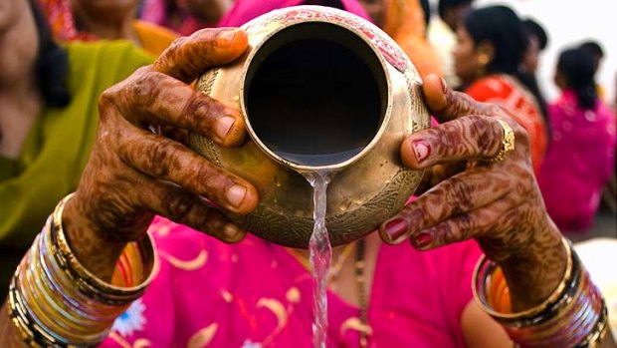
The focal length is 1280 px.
<question>Test: the brass pot at (x=319, y=122) width greater than 0.095 m?</question>
<answer>Yes</answer>
<question>How far does the gold ring at (x=505, y=143) extend at its longest? Answer in m.</question>
<answer>0.022 m</answer>
<question>I'd like to know the distance between the gold bangle at (x=90, y=277) and the brass pot at (x=319, y=122). Answer in m.</question>
<answer>0.190 m</answer>
